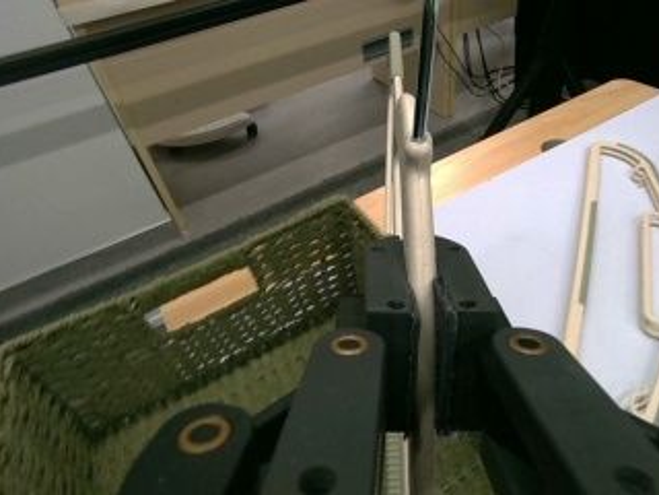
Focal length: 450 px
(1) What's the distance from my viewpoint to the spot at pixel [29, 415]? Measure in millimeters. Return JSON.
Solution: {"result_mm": 292}
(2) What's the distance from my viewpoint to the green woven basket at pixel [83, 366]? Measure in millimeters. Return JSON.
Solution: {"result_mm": 330}
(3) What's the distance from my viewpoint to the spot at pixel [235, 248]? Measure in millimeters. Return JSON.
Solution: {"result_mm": 336}
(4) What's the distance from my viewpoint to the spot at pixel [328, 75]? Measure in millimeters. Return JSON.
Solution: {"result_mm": 1520}
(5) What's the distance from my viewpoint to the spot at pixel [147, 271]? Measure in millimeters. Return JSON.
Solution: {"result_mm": 1444}
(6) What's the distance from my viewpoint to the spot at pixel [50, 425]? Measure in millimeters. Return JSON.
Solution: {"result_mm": 313}
